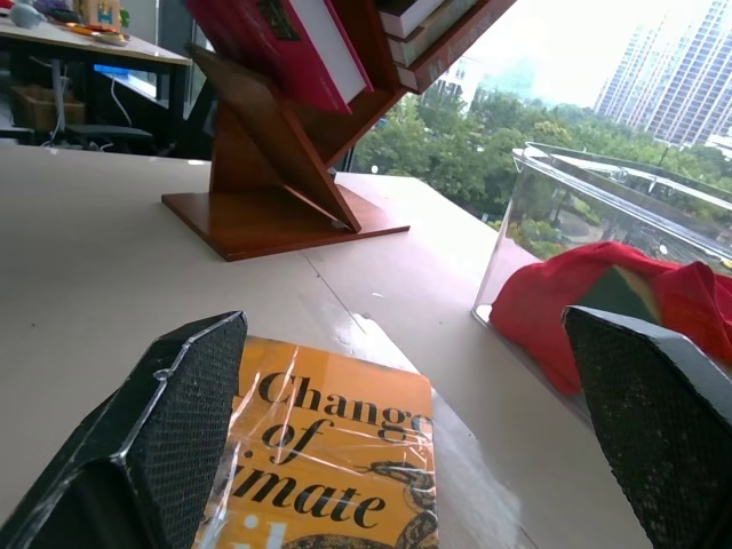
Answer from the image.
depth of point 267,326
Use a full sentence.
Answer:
Relative to the camera, point 267,326 sits at a depth of 35.6 cm.
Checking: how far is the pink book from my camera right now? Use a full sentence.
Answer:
Looking through the camera, the pink book is about 37.0 cm away.
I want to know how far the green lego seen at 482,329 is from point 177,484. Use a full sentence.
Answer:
I don't see any green lego in this image.
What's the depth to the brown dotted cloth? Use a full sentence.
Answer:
I don't see any brown dotted cloth in this image.
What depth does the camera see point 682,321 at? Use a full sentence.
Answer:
Measured from the camera, point 682,321 is 27.4 cm away.
